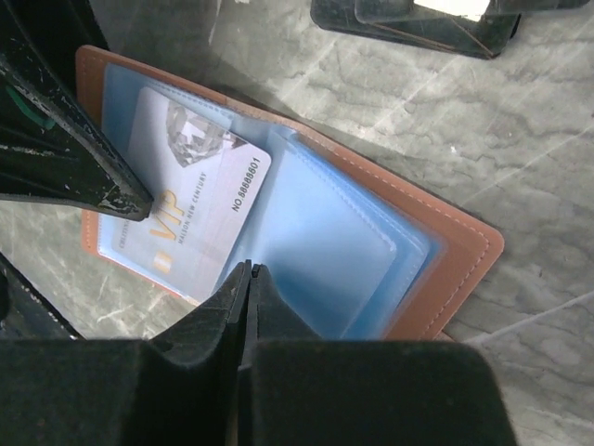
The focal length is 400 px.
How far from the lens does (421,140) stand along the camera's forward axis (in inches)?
4.89

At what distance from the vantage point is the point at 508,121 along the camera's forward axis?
0.112m

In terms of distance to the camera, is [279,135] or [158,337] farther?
[279,135]

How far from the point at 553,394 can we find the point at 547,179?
2.71 inches

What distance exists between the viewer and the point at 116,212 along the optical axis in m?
0.156

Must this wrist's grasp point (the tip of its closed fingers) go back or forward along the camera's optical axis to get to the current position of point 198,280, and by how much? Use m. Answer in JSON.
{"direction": "forward", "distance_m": 0.025}

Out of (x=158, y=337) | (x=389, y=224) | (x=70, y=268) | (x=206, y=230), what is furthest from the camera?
(x=70, y=268)

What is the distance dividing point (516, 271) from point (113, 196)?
5.52 inches

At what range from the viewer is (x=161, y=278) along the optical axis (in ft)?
0.594

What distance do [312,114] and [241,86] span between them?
0.031 meters

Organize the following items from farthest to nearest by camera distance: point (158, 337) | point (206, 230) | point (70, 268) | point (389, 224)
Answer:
point (70, 268), point (206, 230), point (389, 224), point (158, 337)

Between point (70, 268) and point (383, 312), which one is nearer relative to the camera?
point (383, 312)

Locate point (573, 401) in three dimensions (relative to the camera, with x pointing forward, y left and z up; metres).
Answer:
(0.129, -0.084, -0.055)

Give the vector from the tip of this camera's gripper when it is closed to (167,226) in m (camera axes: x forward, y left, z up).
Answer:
(0.016, 0.037, 0.017)

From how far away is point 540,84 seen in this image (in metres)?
0.106

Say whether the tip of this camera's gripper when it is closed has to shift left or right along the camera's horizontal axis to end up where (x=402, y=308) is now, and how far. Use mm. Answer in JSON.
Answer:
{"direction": "right", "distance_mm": 51}

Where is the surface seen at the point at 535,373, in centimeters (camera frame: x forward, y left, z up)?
(13.1, -7.5, -4.7)

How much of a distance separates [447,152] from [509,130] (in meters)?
0.016

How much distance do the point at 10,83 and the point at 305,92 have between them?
0.298 feet

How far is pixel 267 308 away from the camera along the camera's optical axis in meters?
0.097

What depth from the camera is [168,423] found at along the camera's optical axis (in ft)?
0.137

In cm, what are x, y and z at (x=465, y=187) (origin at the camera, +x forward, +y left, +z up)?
(12.3, -5.0, 1.1)

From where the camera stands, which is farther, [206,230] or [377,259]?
[206,230]

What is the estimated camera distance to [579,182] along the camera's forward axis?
0.109 metres

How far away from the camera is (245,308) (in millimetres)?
99

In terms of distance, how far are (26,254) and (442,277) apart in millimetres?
299

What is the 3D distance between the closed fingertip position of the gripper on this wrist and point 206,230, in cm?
2.6
